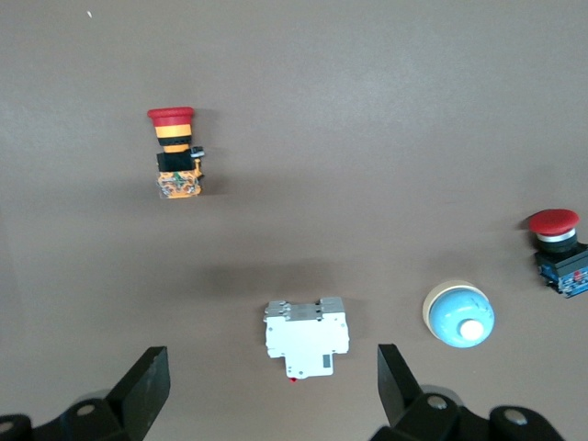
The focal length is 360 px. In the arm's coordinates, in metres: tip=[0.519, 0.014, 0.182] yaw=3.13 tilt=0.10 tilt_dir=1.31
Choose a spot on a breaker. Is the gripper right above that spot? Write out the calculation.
Breaker: pixel (306, 335)
Where the gripper would land: (287, 242)
Offset right in the image ≈ 0.017 m
Offset up in the image ≈ -0.081 m
Image right, in the arm's axes = (cos(yaw), sin(yaw)) = (cos(3.13), sin(3.13)) = (-1.000, 0.012)
Image up, in the arm's axes = (-sin(yaw), cos(yaw)) = (-0.012, -1.000)
Move = offset right × image right + offset up × image up = 0.017 × (-1.000, 0.012) + (-0.081) × (-0.012, -1.000) = (-0.016, 0.081) m
Goal = tip + move = (0.519, 0.014) + (-0.016, 0.081) = (0.503, 0.095) m
Distance to move = √((-0.016)² + 0.081²) = 0.083 m
Lined up (within 0.02 m)? 0.083 ≥ 0.02, so no
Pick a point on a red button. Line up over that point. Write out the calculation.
Red button: pixel (559, 253)
Where the gripper would land: (287, 242)
Offset right in the image ≈ 0.255 m
Offset up in the image ≈ -0.008 m
Image right, in the arm's axes = (cos(yaw), sin(yaw)) = (cos(3.13), sin(3.13)) = (-1.000, 0.012)
Image up, in the arm's axes = (-sin(yaw), cos(yaw)) = (-0.012, -1.000)
Move = offset right × image right + offset up × image up = 0.255 × (-1.000, 0.012) + (-0.008) × (-0.012, -1.000) = (-0.255, 0.011) m
Goal = tip + move = (0.519, 0.014) + (-0.255, 0.011) = (0.264, 0.025) m
Distance to move = √((-0.255)² + 0.011²) = 0.255 m
Lined up before moving (within 0.02 m)? 0.255 ≥ 0.02, so no
